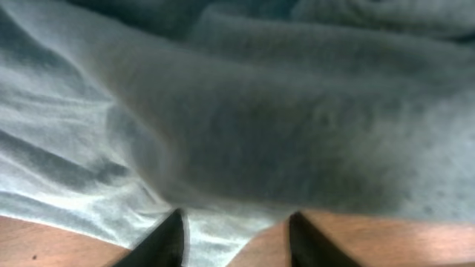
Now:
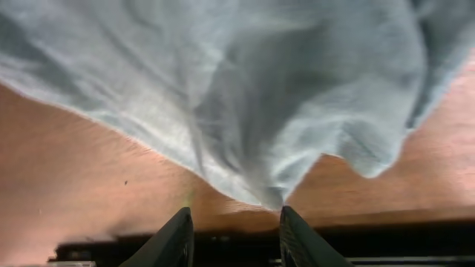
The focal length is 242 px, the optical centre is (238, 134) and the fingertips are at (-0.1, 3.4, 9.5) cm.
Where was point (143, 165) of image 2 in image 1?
[50, 241]
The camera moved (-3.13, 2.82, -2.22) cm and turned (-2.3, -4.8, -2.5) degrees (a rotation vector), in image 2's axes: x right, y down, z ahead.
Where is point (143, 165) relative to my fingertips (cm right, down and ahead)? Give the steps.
Match in image 1: (50, 241)
Lens distortion: small
With the camera's turn undone = (50, 241) rotated by (2.3, 4.8, 2.5) degrees = (79, 217)
Parallax in x = 79 - 143 = -64 px
Pixels from centre = 79 - 238 = -159 px
Depth = (focal length · move right - pixels from centre · move ahead) / parallax = (242 · (-3.13) - (-159) · (-2.22)) / (-64) = (-757.46 - 352.98) / (-64) = -1110.44 / (-64) = 17.4 cm
Right of the camera = (x - centre x) · depth / focal length = (143 - 238) · 17.4 / 242 = -6.8 cm
Down from the camera = (y - centre y) · depth / focal length = (165 - 134) · 17.4 / 242 = 2.2 cm
Offset = (right, down, depth) - fingertips = (-6.8, 2.2, 17.4) - (-0.1, 3.4, 9.5) = (-6.7, -1.2, 7.9) cm
If I closed now, would that point be between the fingertips? no
